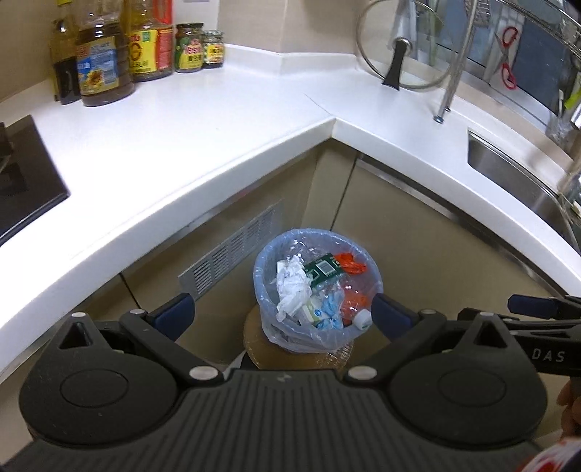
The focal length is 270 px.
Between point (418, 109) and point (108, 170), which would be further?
point (418, 109)

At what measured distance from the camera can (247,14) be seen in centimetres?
48.7

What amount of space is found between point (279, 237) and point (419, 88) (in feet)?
2.26

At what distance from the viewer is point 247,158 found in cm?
27.8

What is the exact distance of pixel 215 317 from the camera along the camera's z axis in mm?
467

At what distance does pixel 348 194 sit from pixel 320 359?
32.8 centimetres

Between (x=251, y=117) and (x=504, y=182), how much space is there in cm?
74.2

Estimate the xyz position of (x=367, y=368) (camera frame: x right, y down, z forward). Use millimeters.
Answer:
(22, 36, 62)

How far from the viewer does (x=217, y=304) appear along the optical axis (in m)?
0.45

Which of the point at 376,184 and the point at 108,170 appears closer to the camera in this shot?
the point at 108,170

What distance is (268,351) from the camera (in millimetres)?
519

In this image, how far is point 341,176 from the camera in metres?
0.48

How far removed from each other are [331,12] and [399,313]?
75.8cm

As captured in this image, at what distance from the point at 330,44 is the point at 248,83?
347 mm

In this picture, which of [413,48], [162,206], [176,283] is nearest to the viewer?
[162,206]

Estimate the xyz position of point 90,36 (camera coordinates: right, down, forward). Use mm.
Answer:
(-313, -316, 265)

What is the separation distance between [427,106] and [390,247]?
1.494 feet

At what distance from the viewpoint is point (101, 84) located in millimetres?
331

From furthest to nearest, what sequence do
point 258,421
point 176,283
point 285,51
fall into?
1. point 285,51
2. point 176,283
3. point 258,421

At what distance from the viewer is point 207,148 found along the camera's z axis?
0.930 ft

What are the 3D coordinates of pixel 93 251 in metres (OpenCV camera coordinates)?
(-0.145, 0.016, 0.169)

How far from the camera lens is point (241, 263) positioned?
452 millimetres

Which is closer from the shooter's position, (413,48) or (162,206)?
(162,206)
